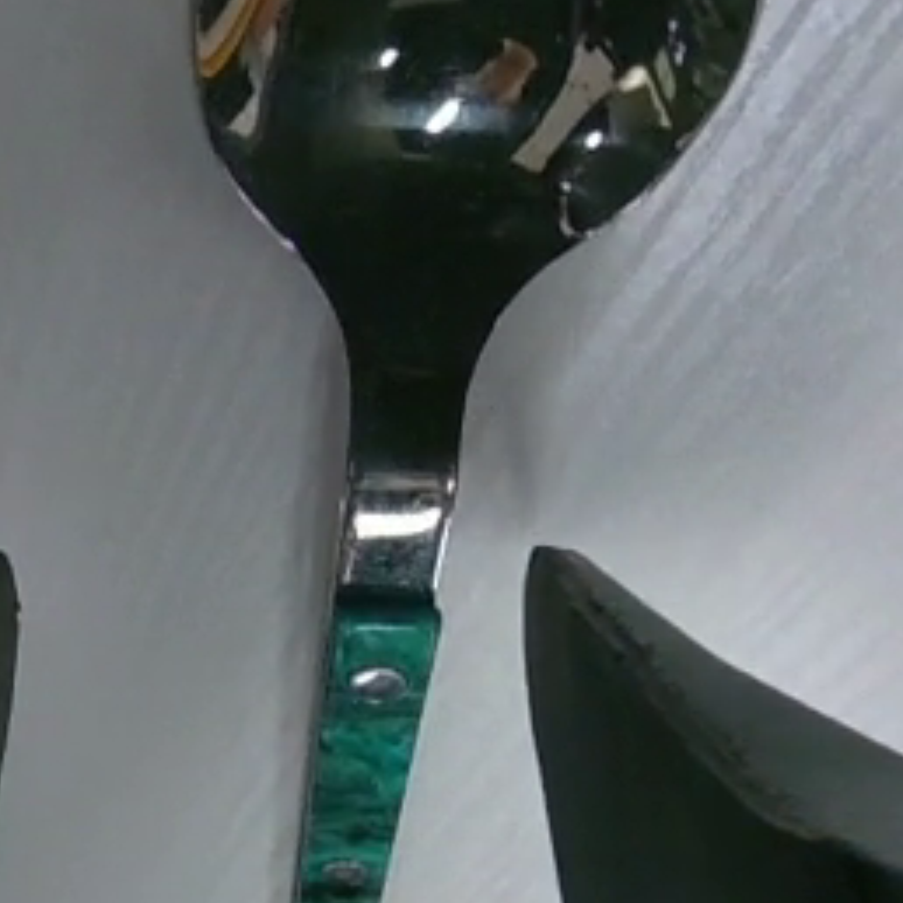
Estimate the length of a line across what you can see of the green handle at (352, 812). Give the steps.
True span ≈ 1.2 cm
Edge pixels: (308, 805), (398, 820)
Span in the image = √((398 − 308)² + (820 − 805)²) = 91 px
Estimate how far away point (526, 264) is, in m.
0.116
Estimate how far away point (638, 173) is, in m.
0.109
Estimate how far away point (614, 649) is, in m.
0.111
